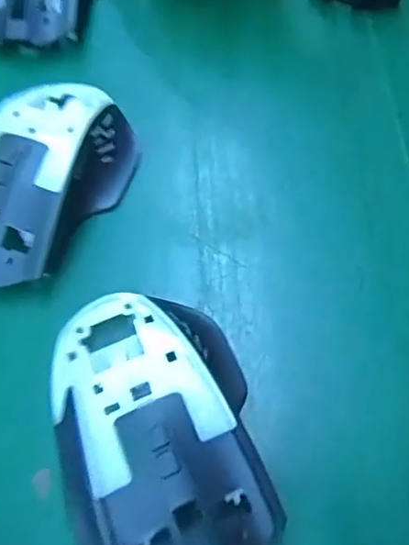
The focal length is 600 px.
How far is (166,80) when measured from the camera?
0.323 metres

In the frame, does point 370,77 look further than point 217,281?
Yes

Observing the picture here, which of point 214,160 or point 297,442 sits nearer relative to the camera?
point 297,442

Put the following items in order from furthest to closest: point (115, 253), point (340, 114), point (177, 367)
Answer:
point (340, 114) → point (115, 253) → point (177, 367)

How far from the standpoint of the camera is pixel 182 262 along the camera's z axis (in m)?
0.276

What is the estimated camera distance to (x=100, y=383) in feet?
0.740

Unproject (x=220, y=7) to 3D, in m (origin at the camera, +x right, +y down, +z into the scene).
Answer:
(0.010, -0.156, 0.345)

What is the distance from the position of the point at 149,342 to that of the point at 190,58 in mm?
179

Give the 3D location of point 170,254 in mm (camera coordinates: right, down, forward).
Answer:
(-15, -9, 278)

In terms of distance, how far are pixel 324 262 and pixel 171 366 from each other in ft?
0.292

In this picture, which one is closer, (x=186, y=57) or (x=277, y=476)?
(x=277, y=476)

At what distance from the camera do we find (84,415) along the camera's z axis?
22.0 centimetres

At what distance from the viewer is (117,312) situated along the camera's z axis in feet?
0.839

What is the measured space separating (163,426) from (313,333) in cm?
8.1

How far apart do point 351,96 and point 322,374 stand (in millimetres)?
153

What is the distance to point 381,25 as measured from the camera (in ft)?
1.080

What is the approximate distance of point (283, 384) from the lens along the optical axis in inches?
9.81

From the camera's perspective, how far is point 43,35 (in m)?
0.320

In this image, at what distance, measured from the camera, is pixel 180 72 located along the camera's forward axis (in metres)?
0.328

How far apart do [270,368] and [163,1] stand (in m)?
0.227

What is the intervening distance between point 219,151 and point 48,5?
0.125 m

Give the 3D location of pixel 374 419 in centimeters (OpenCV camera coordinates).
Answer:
(6.8, 5.8, 24.2)

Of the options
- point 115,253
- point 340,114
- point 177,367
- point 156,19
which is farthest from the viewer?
point 156,19
